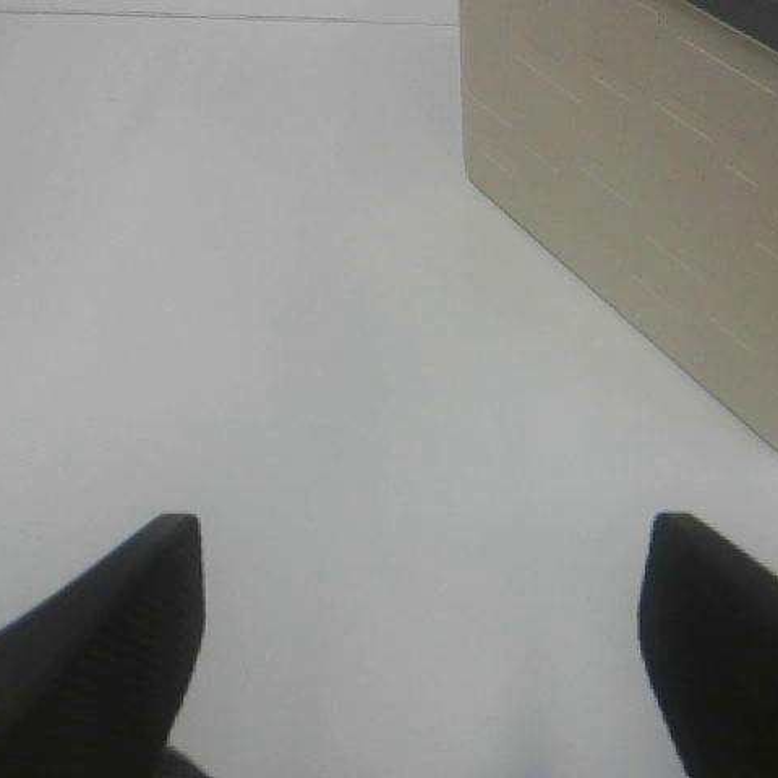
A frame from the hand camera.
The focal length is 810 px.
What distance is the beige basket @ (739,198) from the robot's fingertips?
281 mm
